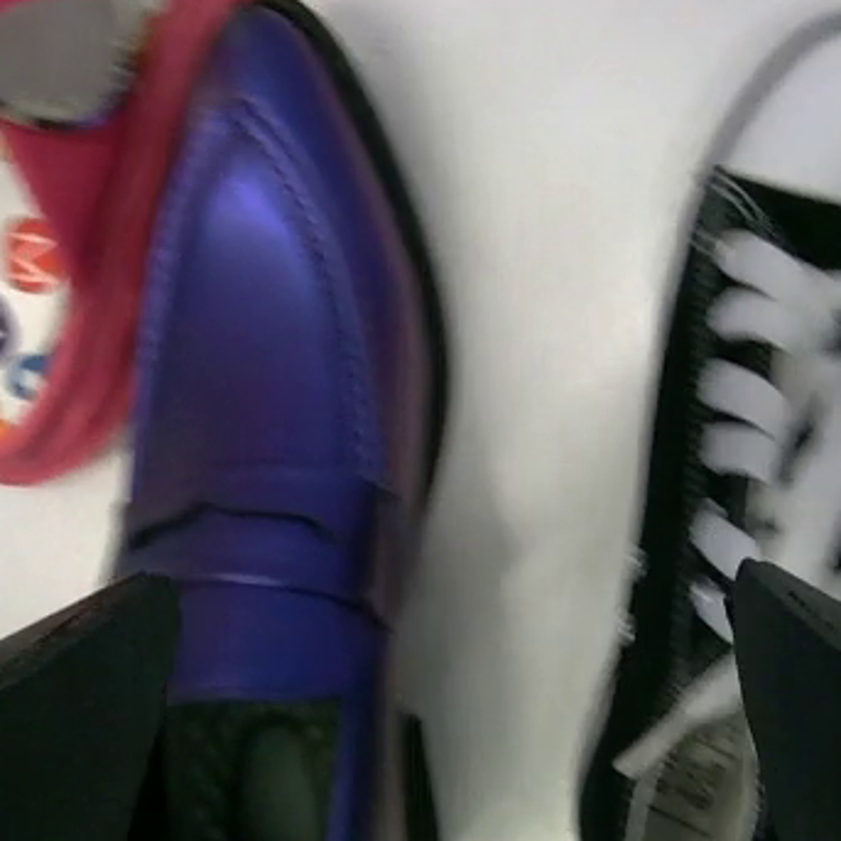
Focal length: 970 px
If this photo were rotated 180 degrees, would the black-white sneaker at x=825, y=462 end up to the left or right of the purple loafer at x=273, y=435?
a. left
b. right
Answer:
a
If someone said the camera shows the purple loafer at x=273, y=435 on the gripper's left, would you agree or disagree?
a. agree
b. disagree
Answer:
a
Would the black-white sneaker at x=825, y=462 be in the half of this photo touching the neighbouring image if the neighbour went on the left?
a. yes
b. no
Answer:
b
